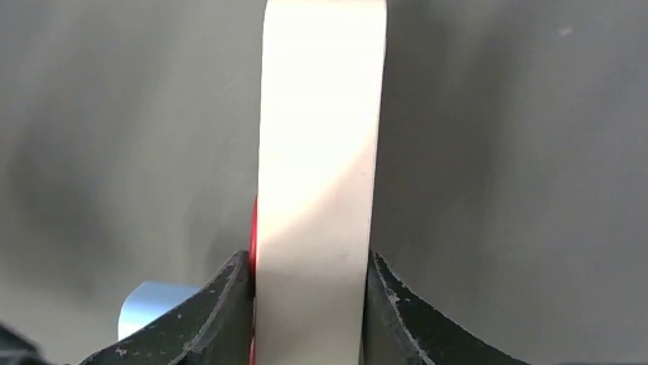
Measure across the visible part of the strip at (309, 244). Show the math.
Actual size ≈ 2.8 cm
Opposite edges: (254, 242), (367, 248)
Size in the image = √((367 − 254)² + (248 − 242)²) = 113 px
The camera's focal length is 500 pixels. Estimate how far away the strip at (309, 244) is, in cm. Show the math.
Distance from the camera = focal length × actual size ÷ size in the image = 500 × 2.8 ÷ 113 = 12.4 cm
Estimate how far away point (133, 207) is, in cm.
20.6
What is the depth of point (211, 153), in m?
0.186
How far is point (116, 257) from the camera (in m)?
0.215
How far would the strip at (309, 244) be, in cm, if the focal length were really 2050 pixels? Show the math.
Distance from the camera = focal length × actual size ÷ size in the image = 2050 × 2.8 ÷ 113 = 50.8 cm
